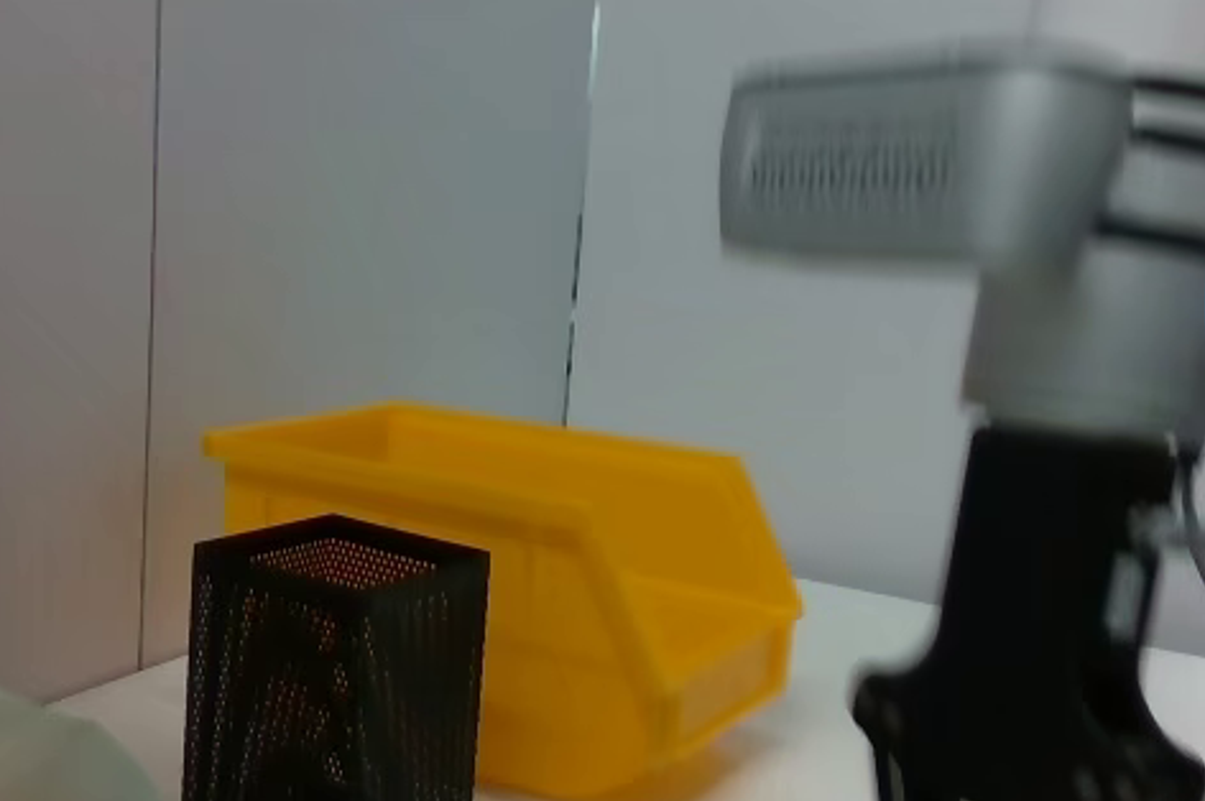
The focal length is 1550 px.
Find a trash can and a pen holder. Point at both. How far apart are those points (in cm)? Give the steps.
Trash can: pixel (522, 598), depth ~ 57.6 cm
Pen holder: pixel (330, 710), depth ~ 47.7 cm
Gap across the image ~ 6.7 cm
Depth gap = 57.6 - 47.7 = 9.9 cm
Total distance = sqrt(gap across the image**2 + depth gap**2) = sqrt(6.7**2 + 9.9**2) = 12.0 cm
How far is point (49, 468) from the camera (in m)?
0.64
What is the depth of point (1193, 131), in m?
0.35
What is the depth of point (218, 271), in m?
0.71
